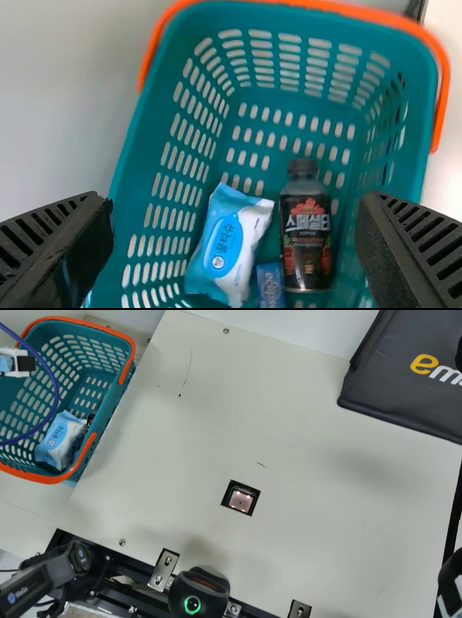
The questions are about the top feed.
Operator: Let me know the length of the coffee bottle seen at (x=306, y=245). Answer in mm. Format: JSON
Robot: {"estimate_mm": 163}
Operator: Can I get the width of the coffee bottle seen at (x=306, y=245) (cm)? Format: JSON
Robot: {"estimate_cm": 6.2}
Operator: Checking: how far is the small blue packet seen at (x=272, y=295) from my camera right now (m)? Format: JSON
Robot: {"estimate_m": 0.440}
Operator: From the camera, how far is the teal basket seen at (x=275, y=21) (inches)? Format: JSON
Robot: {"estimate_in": 14.0}
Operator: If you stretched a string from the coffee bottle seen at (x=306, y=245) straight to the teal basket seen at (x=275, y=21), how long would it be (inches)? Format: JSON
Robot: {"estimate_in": 10.0}
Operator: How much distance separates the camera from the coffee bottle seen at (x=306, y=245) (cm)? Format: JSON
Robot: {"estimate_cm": 40.2}
